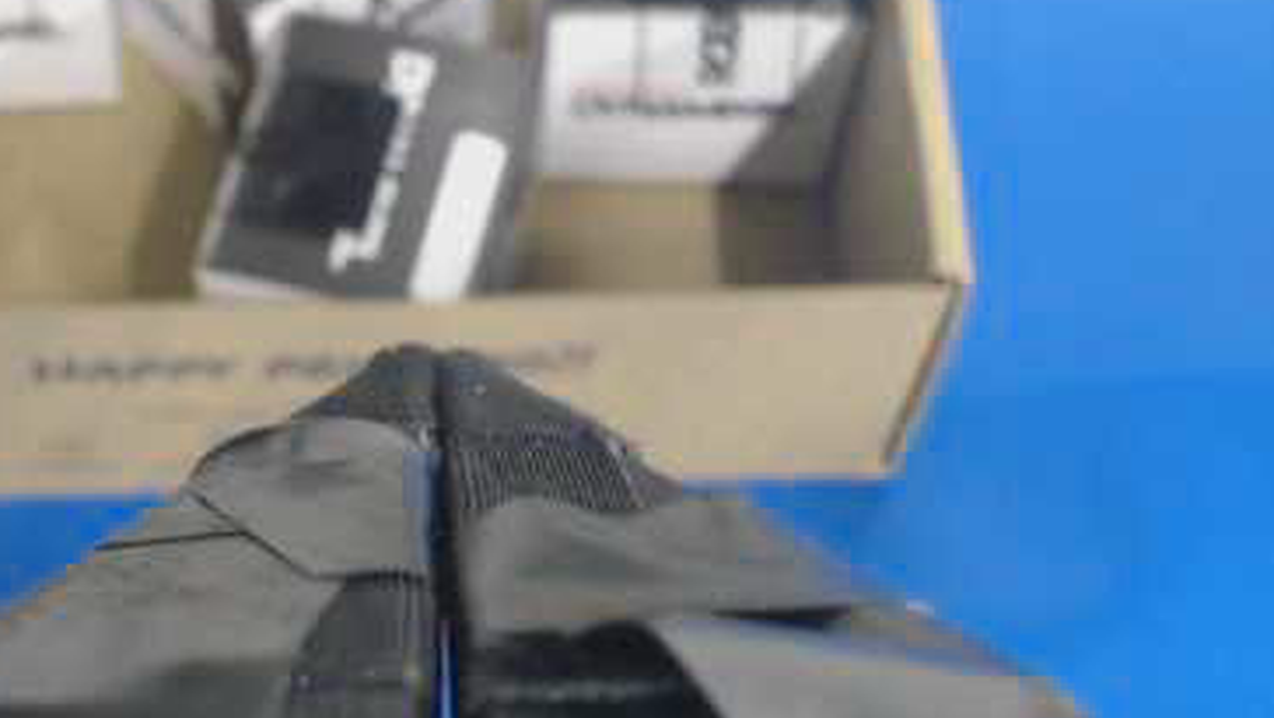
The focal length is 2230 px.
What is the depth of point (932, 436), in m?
0.398
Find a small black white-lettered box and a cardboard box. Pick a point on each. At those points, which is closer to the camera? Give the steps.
Small black white-lettered box: at (705, 22), depth ≈ 38.6 cm
Cardboard box: at (36, 313), depth ≈ 34.1 cm
Comparison: 34.1 < 38.6
Answer: cardboard box
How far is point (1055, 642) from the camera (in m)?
0.377
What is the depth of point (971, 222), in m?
0.421
